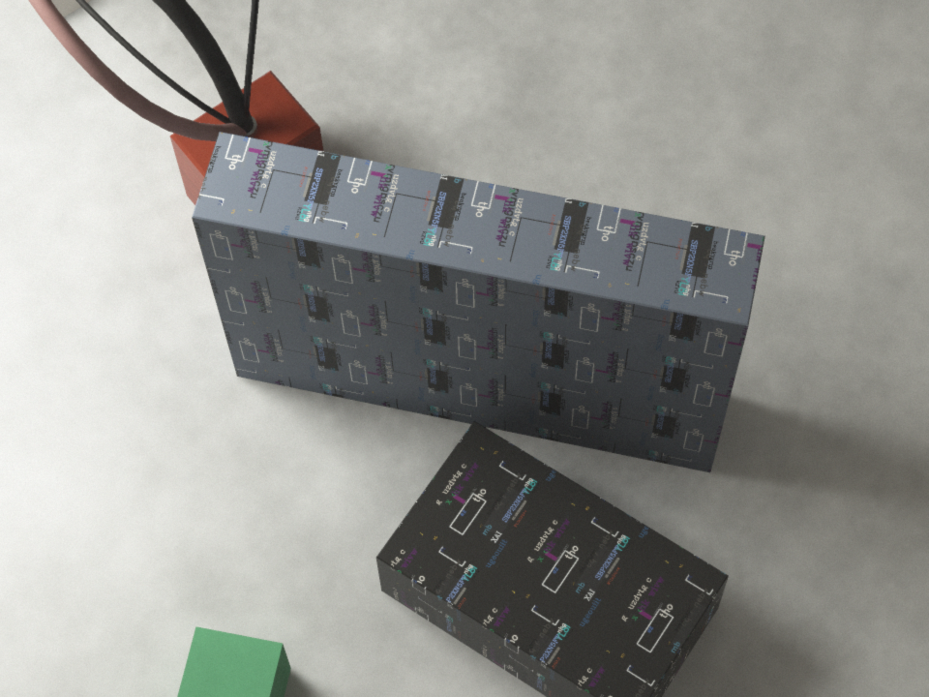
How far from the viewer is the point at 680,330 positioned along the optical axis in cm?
106.4

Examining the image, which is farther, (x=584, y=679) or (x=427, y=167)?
(x=427, y=167)

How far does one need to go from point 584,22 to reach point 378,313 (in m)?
0.335

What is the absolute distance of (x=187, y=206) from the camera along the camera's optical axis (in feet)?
4.303

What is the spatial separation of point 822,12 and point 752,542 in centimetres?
38.2

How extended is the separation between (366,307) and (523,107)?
0.883ft

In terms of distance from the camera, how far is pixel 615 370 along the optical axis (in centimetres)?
112.6

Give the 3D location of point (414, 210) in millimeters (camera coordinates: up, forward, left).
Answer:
(73, 1072, 26)

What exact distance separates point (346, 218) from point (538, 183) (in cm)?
27.0

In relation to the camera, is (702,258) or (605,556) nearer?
(702,258)

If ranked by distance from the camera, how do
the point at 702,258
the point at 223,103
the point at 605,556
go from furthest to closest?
the point at 223,103 → the point at 605,556 → the point at 702,258

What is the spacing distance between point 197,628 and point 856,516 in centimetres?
39.5

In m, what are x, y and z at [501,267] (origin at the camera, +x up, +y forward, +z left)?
(0.042, 1.058, -0.019)

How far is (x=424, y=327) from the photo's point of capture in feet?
3.716

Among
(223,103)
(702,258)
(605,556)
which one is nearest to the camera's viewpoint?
(702,258)

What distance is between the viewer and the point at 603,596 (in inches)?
44.59

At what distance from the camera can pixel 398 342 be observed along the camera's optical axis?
1158mm

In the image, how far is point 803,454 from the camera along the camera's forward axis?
1233 mm

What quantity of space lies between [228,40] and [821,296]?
428 millimetres

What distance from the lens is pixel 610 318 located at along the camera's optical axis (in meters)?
1.069

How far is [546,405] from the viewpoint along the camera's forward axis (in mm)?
1192

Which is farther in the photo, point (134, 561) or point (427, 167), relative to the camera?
point (427, 167)

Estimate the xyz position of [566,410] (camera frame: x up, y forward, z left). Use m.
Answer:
(-0.037, 1.193, -0.060)
